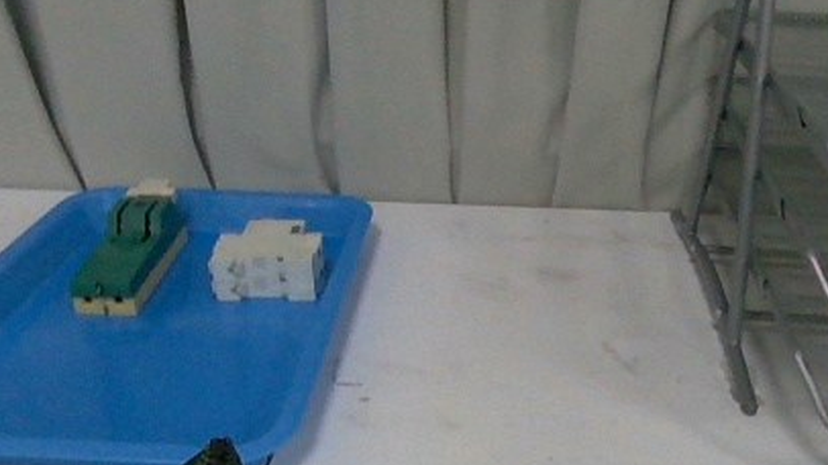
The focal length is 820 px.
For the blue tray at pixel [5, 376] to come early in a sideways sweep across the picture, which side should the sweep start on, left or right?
Left.

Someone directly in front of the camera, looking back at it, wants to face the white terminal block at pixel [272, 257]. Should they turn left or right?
Right.

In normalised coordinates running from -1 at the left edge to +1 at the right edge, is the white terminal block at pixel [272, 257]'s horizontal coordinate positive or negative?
Negative.

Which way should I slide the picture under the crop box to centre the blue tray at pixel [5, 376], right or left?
Right.

